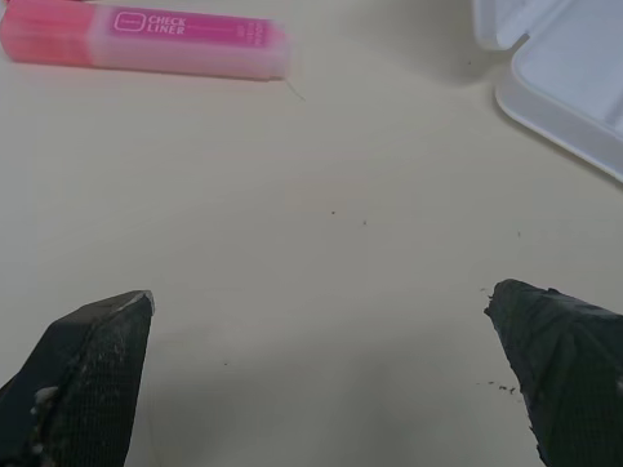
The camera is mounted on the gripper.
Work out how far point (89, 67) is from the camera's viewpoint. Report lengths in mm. 190
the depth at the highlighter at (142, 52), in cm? 18.8
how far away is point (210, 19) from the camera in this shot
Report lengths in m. 0.194
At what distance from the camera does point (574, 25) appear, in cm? 22.3
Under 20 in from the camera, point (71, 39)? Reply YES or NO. YES.
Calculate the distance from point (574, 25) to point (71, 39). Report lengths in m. 0.202
